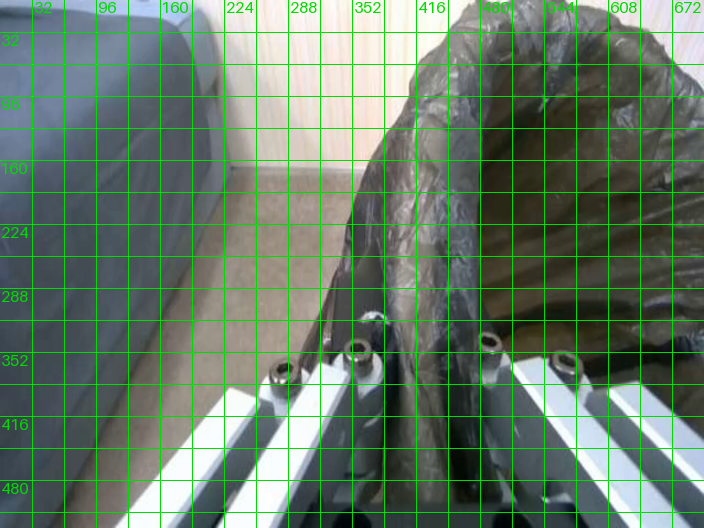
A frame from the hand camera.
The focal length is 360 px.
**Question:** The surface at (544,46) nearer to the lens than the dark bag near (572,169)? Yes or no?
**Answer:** Yes

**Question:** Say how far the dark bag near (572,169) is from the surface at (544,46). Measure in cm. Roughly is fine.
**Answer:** Approximately 7cm

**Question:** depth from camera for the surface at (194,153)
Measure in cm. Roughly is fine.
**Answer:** Approximately 62cm

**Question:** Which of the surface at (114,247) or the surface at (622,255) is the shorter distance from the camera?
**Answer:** The surface at (622,255)

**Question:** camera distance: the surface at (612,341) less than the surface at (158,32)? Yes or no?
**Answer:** Yes

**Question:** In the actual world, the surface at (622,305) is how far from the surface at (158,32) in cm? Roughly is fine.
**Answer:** Approximately 66cm

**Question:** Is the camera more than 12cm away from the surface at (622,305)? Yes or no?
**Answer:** Yes

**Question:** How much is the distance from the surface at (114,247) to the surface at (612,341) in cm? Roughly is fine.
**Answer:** Approximately 49cm

